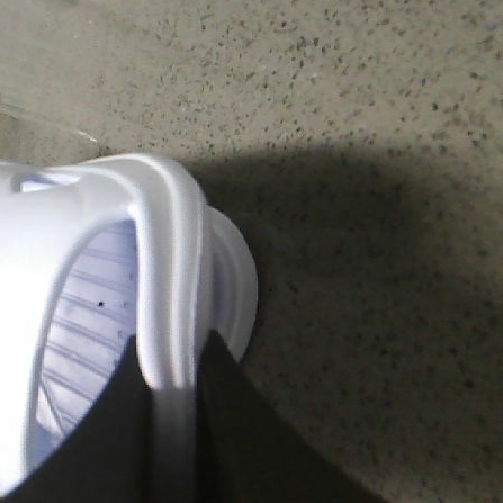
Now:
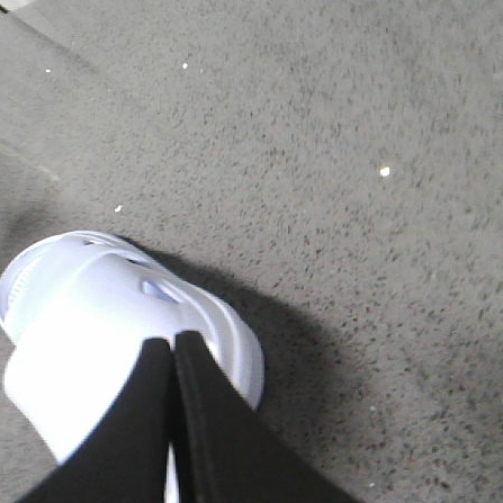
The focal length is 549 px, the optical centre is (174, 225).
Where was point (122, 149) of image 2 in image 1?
[113, 88]
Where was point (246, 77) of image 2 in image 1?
out of view
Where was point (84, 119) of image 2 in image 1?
[71, 63]
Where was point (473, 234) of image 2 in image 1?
out of view
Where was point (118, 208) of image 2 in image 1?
hidden
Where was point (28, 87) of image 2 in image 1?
[16, 42]
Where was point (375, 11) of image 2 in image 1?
out of view
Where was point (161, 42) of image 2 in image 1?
out of view
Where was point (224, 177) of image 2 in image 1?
[238, 94]
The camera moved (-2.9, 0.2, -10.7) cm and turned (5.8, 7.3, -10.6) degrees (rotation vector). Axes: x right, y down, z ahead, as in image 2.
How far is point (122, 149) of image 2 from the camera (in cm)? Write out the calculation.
Same point in image 1: (113, 88)
Lens distortion: small
Without the rotation = (113, 88) rotated by (-5.8, -7.3, 10.6) degrees = (65, 128)
Shift in x = 65 - 122 = -57 px
Pixels from centre = 65 - 174 = -109 px
Depth = (focal length * move right - pixels from centre * move ahead) / shift = (549 * (-2.9) - (-109) * (-10.7)) / (-57) = (-1592.1 - 1166.3) / (-57) = -2758.4 / (-57) = 48.4 cm
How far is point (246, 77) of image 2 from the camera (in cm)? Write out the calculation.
Same point in image 1: out of view, so can't triangulate
Depth by eye ≈ 39.4 cm
